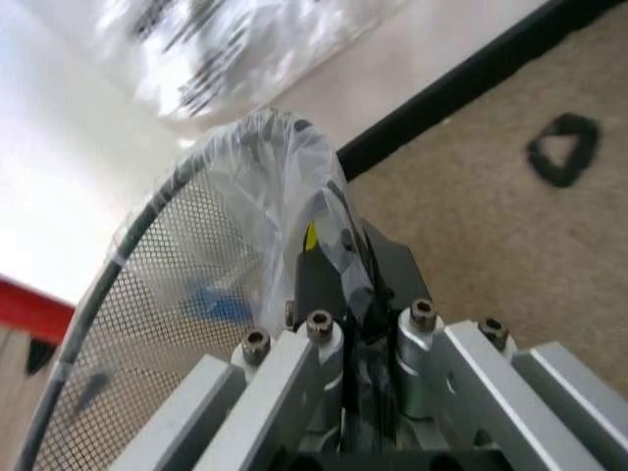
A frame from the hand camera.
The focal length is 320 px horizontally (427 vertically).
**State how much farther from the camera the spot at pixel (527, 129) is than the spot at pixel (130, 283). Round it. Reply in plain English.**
Something like 0.17 metres.

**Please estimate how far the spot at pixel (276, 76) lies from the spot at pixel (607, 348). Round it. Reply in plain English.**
approx 0.37 metres

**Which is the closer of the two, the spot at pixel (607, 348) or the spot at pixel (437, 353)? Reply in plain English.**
Going with the spot at pixel (437, 353).

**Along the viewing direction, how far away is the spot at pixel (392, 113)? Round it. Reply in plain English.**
0.45 metres, roughly.

